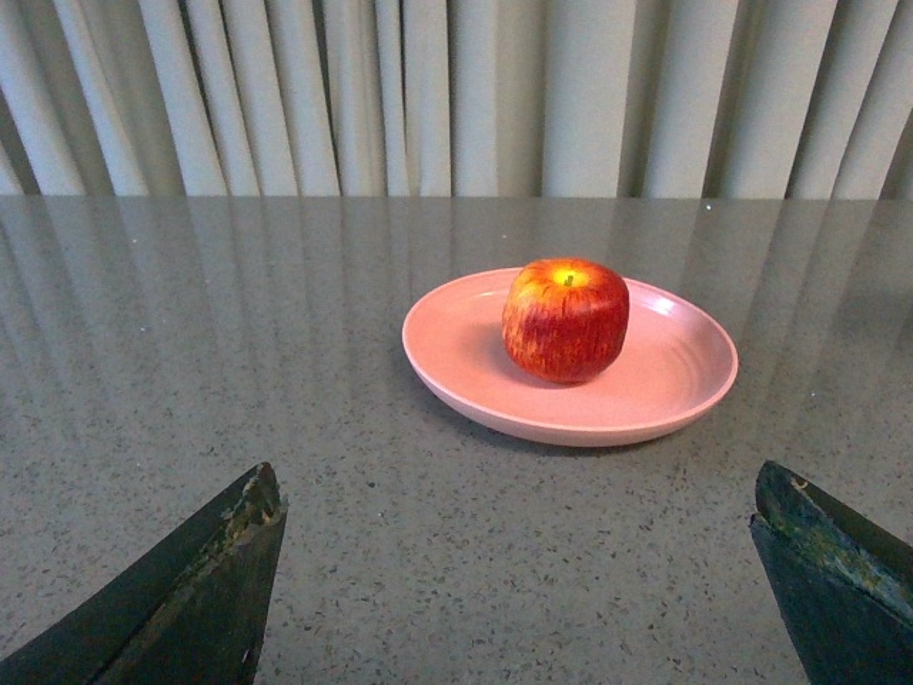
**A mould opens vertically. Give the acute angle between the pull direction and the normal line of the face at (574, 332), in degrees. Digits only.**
80

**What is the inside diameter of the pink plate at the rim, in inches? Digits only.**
7.2

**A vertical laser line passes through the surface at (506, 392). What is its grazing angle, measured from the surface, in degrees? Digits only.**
87

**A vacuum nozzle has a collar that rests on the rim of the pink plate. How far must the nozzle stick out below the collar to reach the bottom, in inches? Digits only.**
1.0

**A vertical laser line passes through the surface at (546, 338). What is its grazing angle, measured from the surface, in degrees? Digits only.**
3

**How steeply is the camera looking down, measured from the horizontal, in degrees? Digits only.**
28

